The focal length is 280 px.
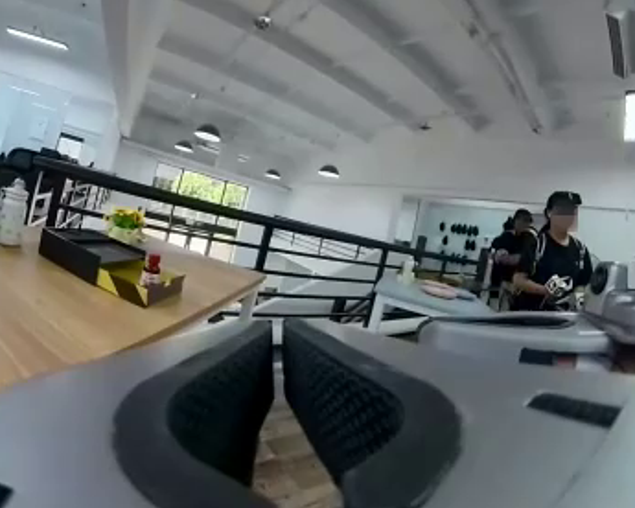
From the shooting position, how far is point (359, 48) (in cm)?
335.5

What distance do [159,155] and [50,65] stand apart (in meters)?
2.85

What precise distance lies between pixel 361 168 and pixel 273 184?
6.727ft

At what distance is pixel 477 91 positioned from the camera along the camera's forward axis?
3713mm

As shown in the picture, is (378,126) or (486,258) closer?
(486,258)

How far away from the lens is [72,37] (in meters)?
2.83

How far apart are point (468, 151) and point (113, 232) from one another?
6.02 meters

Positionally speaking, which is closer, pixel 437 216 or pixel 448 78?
pixel 448 78

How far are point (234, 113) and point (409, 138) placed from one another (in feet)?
12.87

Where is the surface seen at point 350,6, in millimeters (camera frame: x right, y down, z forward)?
(484, -2800, 2414)

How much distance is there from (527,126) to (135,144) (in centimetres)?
781.4

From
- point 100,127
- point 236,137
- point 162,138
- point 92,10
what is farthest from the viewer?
point 236,137

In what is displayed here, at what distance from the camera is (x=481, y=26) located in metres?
2.03

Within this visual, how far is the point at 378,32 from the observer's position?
275.7 cm

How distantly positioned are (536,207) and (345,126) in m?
4.10

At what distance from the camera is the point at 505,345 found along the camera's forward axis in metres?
0.13

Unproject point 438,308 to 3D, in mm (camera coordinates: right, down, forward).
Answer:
(695, 326, 1601)

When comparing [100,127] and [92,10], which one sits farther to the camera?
[100,127]

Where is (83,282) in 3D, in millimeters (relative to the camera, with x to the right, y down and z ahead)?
(-569, 100, 561)

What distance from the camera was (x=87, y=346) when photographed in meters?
0.37

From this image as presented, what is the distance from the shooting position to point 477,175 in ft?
16.57

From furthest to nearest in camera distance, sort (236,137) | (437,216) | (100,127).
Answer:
(437,216)
(236,137)
(100,127)

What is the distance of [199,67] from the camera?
4.09m
